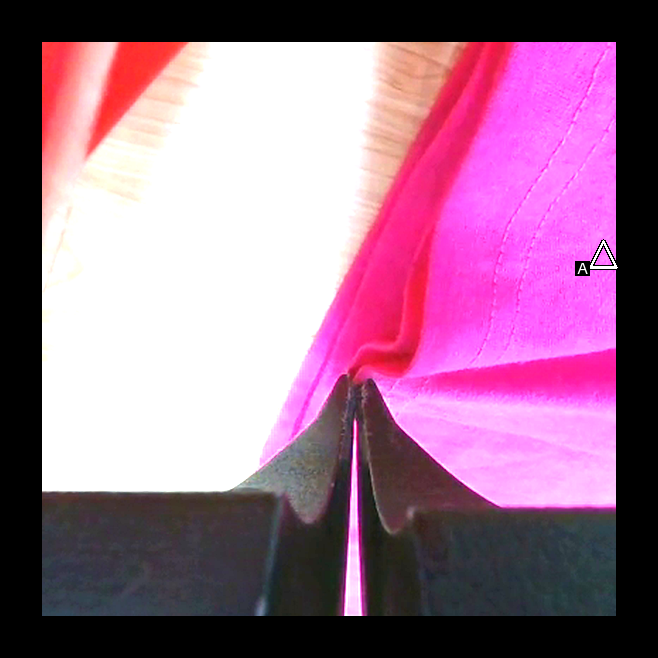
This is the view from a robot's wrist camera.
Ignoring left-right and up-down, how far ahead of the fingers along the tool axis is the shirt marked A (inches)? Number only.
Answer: 0.3
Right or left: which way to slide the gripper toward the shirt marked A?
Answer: right
